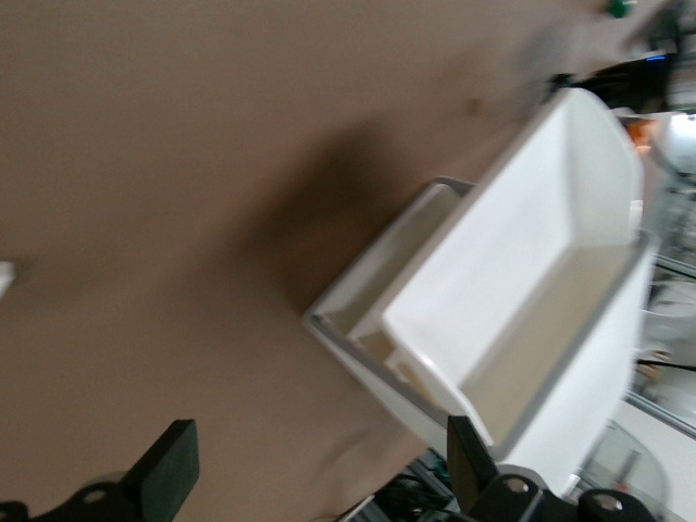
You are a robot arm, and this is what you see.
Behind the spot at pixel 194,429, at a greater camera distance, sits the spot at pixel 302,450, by 498 millimetres.
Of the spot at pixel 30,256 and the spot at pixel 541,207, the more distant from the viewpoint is the spot at pixel 541,207.
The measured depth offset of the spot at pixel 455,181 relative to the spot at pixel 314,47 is 163 millimetres.
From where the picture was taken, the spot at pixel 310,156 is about 455 millimetres away.
